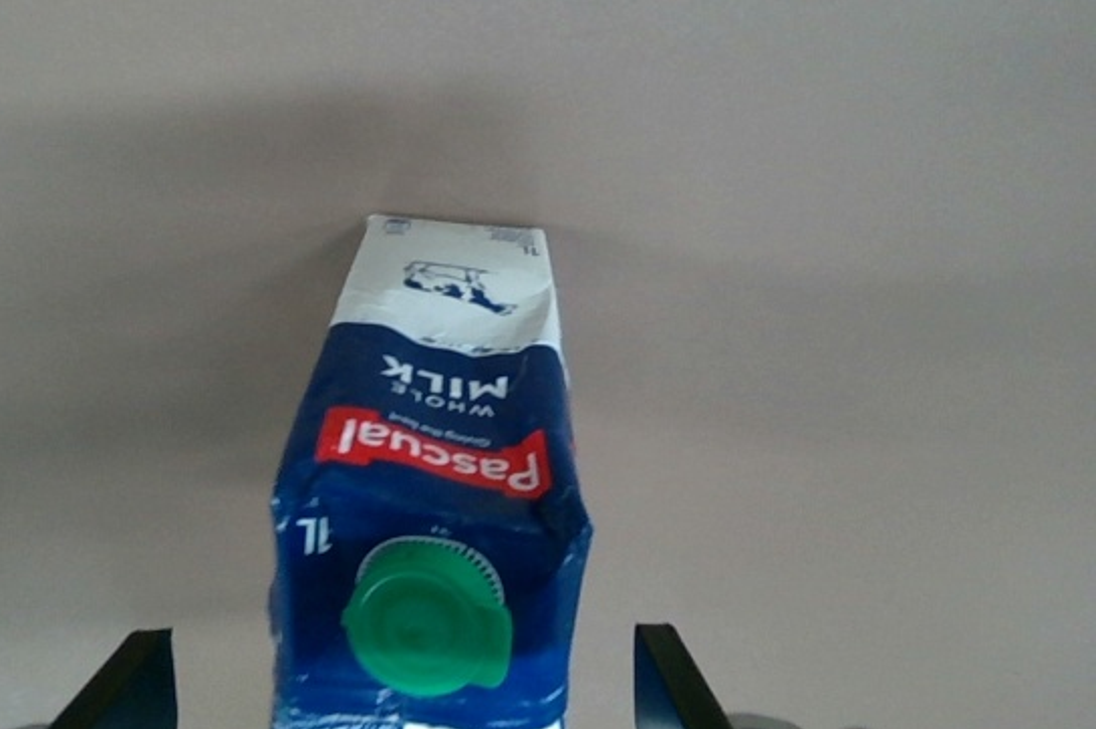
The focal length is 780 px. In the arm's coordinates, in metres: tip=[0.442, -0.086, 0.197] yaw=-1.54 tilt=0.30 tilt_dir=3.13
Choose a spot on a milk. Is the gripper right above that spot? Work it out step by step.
Milk: pixel (434, 472)
Where the gripper would land: (404, 639)
Error right in the image ~ 0.006 m
Error up in the image ~ 0.023 m
Image right, in the arm's axes = (cos(yaw), sin(yaw)) = (cos(-1.54), sin(-1.54)) = (0.031, -1.000)
Image up, in the arm's axes = (-sin(yaw), cos(yaw)) = (1.000, 0.031)
Move = error right * image right + error up * image up = 0.006 * (0.031, -1.000) + 0.023 * (1.000, 0.031) = (0.023, -0.005) m
New position = tip + move = (0.442, -0.086) + (0.023, -0.005) = (0.465, -0.091) m
Length of the move = sqrt(0.023**2 + (-0.005)**2) = 0.024 m
Lined up (within 0.02 m)? 0.024 >= 0.02, so no
